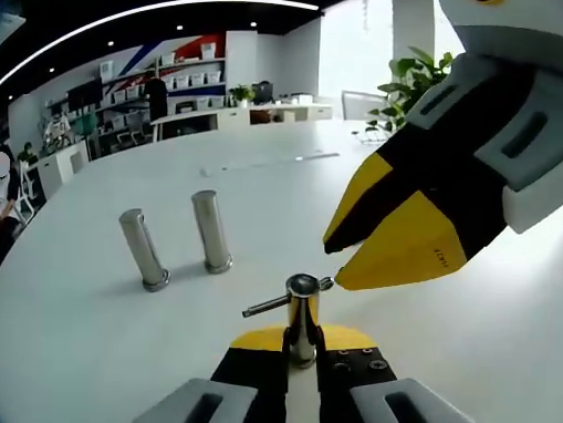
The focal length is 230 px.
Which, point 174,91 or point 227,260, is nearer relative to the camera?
point 227,260

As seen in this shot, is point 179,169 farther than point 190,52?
No

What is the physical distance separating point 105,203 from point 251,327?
0.35m

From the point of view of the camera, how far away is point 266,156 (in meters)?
0.50

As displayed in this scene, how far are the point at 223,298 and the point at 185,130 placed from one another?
4807 mm

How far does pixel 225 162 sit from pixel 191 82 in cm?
479.5

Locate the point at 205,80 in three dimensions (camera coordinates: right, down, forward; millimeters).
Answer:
(-1644, -2770, 4216)

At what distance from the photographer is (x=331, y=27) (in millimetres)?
3223

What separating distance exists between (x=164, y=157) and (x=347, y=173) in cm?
46.6

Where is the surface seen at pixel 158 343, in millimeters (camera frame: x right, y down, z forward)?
(-83, 85, 121)

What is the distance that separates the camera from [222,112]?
100.31 inches

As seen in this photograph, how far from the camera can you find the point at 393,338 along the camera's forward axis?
12.1 centimetres

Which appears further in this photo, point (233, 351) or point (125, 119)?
point (125, 119)

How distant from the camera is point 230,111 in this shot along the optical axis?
2575mm

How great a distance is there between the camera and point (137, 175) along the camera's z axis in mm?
442

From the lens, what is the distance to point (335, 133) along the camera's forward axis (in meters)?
0.77

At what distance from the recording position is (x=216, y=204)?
0.539ft
